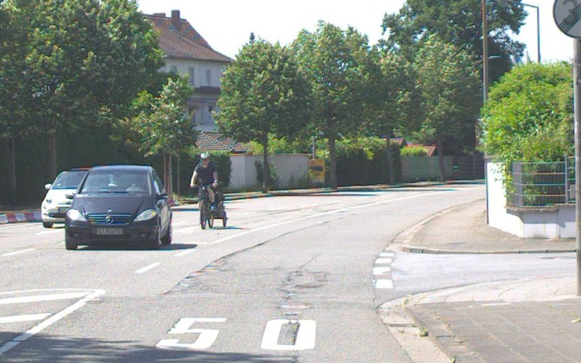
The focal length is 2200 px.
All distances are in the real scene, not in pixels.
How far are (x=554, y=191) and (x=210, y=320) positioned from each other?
19385mm

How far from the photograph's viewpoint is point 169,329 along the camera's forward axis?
22.1 metres

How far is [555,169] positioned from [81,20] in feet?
128

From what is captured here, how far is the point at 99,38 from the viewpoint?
77.9 meters

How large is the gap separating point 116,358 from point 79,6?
61.9m

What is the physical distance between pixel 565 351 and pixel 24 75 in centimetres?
6086

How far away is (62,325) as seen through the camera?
74.6 ft

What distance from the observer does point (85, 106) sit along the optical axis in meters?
77.8

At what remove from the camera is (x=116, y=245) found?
41059 mm

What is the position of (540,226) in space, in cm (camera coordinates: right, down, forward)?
(465, 84, 4113)

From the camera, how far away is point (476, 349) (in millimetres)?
18885

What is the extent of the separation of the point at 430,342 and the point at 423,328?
2295 millimetres

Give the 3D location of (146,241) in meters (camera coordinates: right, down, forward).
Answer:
(-2.69, 1.11, 40.88)

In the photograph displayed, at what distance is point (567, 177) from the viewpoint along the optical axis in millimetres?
41380

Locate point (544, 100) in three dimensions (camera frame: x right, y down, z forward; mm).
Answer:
(5163, -1638, 45083)

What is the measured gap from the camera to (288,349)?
771 inches

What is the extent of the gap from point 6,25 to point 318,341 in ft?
161

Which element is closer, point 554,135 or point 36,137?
point 554,135

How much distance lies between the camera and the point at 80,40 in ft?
255
